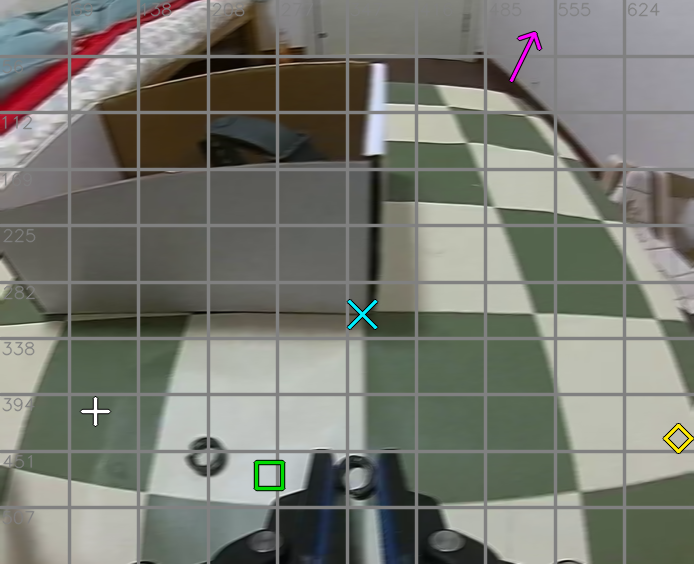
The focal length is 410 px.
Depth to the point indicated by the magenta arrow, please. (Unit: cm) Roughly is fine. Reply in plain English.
Somewhere near 129 cm.
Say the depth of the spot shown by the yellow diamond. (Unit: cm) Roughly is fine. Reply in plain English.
Approximately 12 cm.
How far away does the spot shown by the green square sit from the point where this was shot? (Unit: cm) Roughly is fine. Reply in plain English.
Maybe 12 cm.
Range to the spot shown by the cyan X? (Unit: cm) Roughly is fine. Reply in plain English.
Somewhere near 16 cm.
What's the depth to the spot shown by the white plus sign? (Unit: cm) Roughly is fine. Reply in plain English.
Approximately 14 cm.
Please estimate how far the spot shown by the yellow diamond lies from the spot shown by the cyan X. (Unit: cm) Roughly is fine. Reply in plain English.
It comes to 15 cm.
